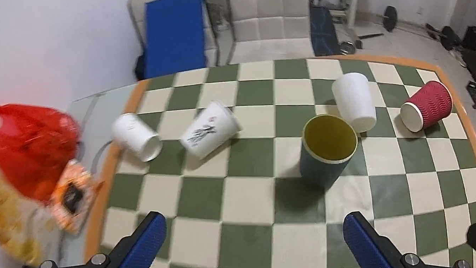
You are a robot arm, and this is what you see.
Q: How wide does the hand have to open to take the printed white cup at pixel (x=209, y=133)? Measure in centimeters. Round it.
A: It measures about 6 centimeters.
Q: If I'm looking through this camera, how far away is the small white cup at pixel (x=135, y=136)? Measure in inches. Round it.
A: Somewhere near 14 inches.
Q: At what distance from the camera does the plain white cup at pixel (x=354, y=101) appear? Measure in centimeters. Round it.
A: Close to 33 centimeters.
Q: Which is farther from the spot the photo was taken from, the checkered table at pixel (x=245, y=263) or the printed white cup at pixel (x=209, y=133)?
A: The printed white cup lies farther out.
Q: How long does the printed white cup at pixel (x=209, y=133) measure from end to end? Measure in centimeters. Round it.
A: Roughly 9 centimeters at its longest.
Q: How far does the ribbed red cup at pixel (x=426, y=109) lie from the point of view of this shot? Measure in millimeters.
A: It's about 305 millimeters away.
